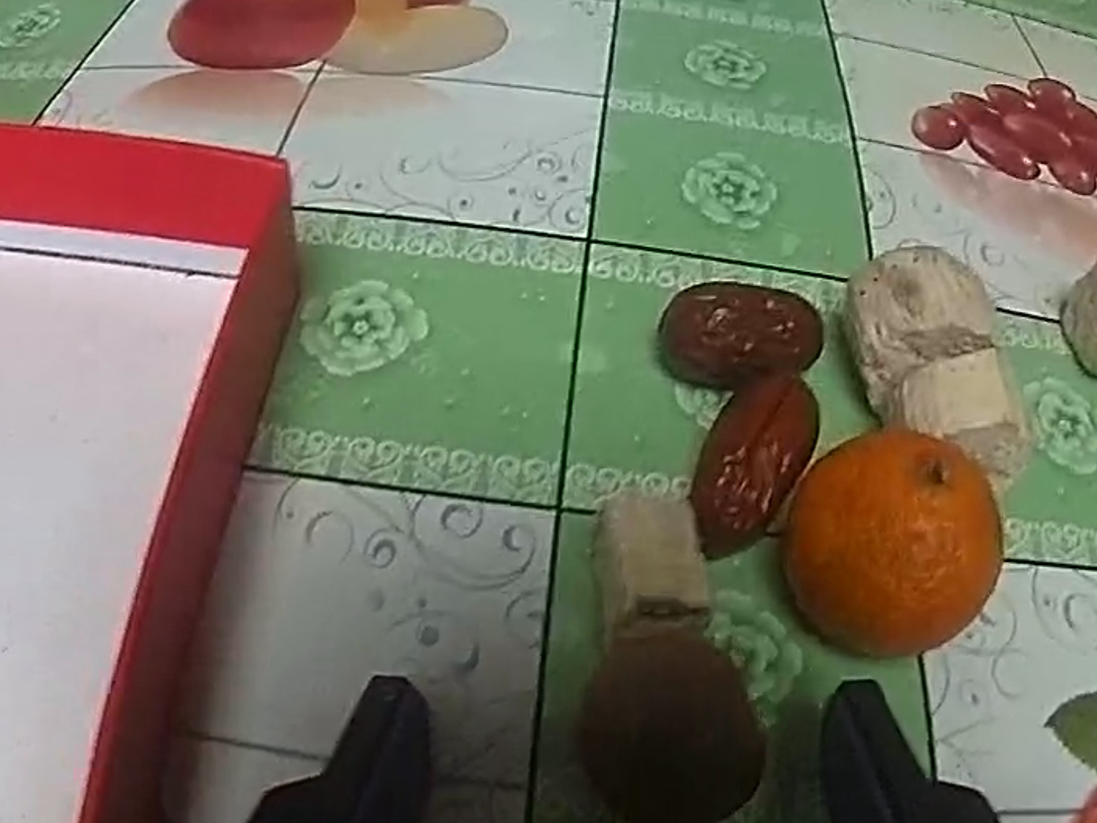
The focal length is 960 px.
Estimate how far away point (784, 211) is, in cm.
19.6
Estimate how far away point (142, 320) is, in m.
0.152
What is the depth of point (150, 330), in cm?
15.1
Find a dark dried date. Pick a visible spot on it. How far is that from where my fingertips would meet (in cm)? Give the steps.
Where the fingertips would meet: at (625, 701), depth ≈ 13.1 cm
Dark dried date: at (726, 334), depth ≈ 15.7 cm
Forward = object depth − fingertip depth = 15.7 − 13.1 = 2.6 cm
Right of the fingertips ≈ 1.7 cm
Down from the fingertips ≈ -5.4 cm
Straight-line distance = √(forward² + right² + down²) = √(2.6² + 1.7² + (-5.4)²) = 6.2 cm
